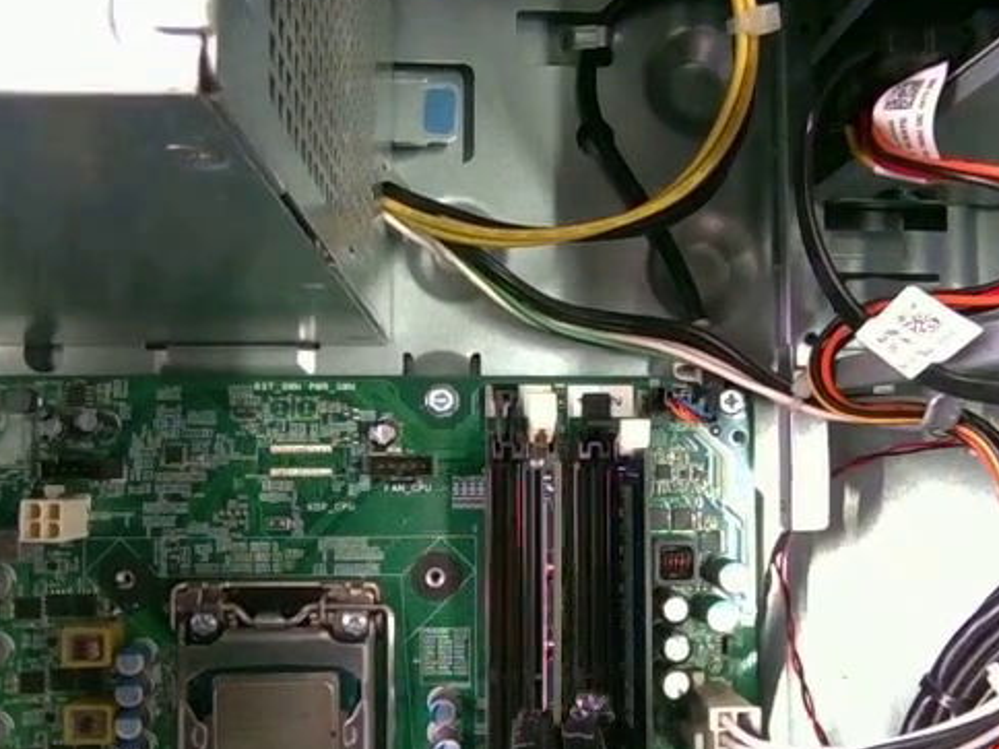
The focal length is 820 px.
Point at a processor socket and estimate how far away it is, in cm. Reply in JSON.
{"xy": [273, 733], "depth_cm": 19.3}
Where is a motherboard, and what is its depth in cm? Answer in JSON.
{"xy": [323, 518], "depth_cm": 20.1}
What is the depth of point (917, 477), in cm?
22.5
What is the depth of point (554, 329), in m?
0.202
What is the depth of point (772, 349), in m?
0.218
